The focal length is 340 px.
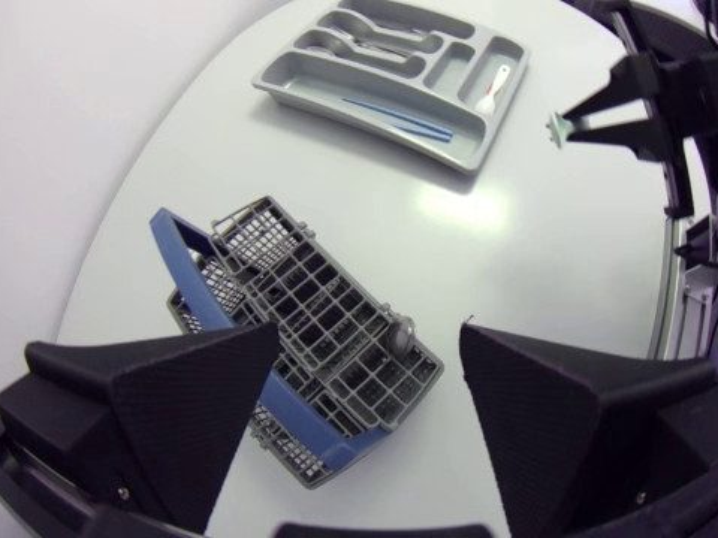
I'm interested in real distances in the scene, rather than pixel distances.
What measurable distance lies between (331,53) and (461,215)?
0.359 metres

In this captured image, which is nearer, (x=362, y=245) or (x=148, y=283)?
(x=362, y=245)

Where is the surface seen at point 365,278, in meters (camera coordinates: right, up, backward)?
(0.008, -0.011, -0.389)

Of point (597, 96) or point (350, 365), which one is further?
point (350, 365)

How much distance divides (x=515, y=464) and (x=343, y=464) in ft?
0.361

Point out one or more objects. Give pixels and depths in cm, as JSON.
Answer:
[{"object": "thin blue stick", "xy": [395, 114], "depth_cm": 44.0}]

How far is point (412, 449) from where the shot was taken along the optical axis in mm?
328

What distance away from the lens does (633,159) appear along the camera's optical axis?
364 millimetres

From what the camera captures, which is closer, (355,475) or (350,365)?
(350,365)

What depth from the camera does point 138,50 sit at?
0.422 meters

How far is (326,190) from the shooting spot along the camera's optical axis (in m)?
0.429

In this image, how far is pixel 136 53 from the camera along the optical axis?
0.423m

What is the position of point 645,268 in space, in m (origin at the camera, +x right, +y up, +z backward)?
(0.370, -0.007, -0.325)

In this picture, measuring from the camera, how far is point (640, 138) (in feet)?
0.485

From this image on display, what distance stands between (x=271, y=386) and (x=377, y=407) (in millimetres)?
101

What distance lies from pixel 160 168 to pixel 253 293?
15.67 inches

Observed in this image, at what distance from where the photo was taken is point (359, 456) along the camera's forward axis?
16.3cm

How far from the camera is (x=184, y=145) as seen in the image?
1.665 feet
